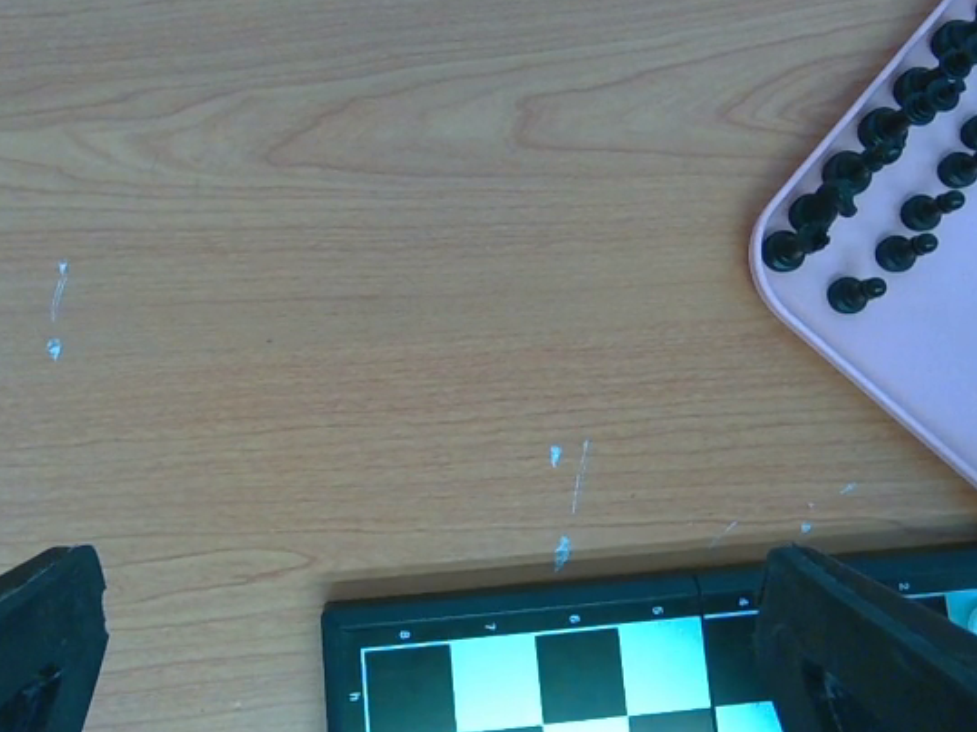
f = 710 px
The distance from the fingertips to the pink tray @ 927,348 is 0.289 m.
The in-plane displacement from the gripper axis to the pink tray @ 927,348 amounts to 0.207 m right and 0.057 m down.
